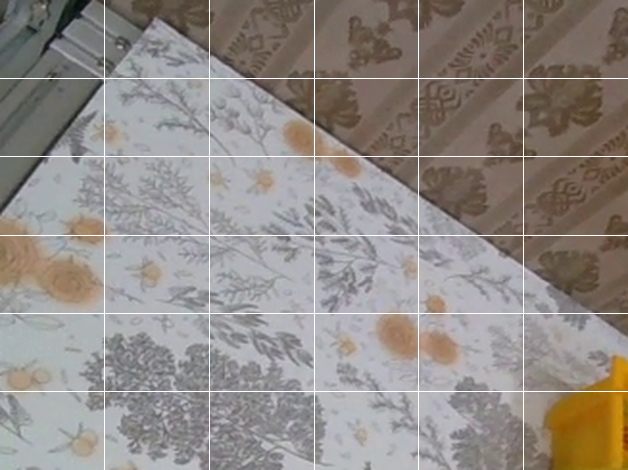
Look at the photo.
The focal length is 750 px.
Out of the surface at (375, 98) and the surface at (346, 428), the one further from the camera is the surface at (375, 98).
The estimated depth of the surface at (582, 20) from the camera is 20.6 in.
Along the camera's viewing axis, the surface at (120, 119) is 21.4 in out.
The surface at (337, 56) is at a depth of 23.7 in.
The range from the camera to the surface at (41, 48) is 22.6 in.
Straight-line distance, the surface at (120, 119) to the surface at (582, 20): 13.2 in.
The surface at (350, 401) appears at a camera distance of 20.3 in.
